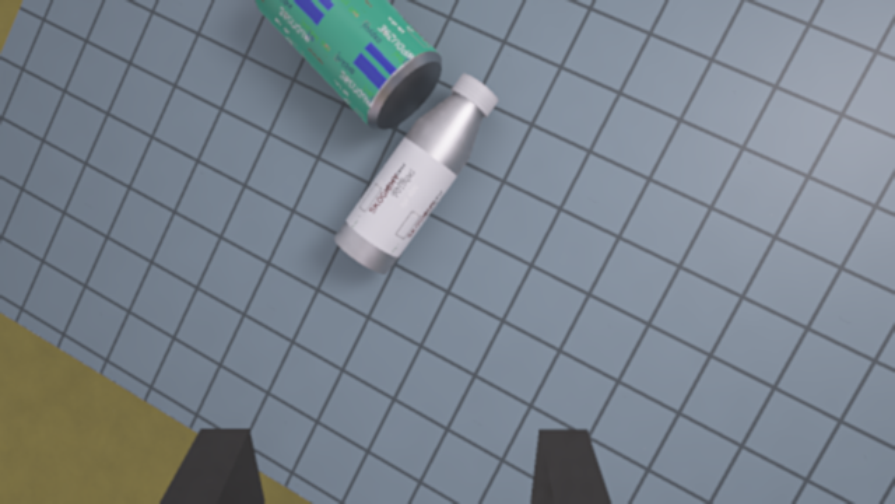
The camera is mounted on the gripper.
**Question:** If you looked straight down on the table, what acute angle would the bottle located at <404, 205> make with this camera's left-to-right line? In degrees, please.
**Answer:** 53 deg

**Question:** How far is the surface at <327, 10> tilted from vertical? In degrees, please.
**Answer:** 89 deg

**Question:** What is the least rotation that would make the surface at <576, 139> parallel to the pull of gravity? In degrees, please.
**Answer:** 90 deg

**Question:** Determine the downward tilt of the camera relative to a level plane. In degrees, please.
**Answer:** 81 deg

